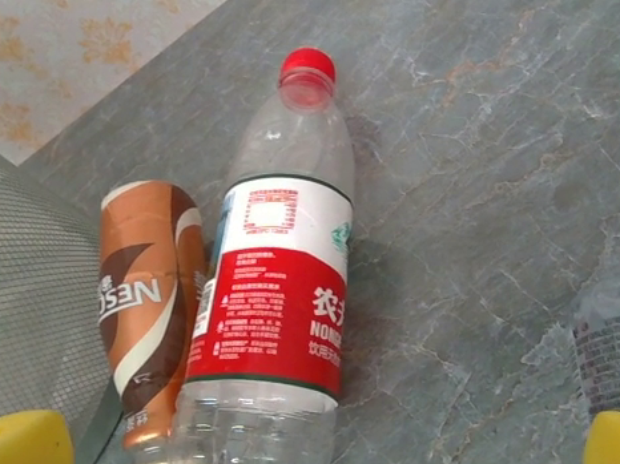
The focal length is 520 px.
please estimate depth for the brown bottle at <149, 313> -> 24.6 cm
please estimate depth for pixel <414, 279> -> 23.6 cm
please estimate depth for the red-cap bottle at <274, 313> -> 19.8 cm
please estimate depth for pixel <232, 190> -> 23.8 cm
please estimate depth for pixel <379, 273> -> 24.8 cm
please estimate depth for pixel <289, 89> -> 27.9 cm
